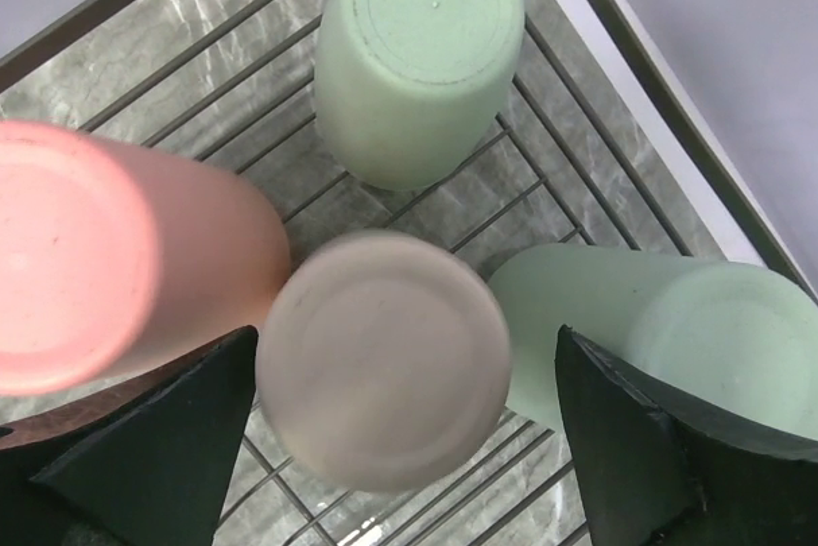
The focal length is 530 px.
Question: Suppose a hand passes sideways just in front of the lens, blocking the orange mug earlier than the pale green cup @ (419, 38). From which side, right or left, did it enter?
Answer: Left.

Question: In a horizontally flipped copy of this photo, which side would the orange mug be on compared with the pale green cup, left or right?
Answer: Right.

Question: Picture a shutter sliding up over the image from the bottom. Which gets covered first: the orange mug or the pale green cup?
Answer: The orange mug.

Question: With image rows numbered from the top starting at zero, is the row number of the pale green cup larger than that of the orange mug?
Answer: No.

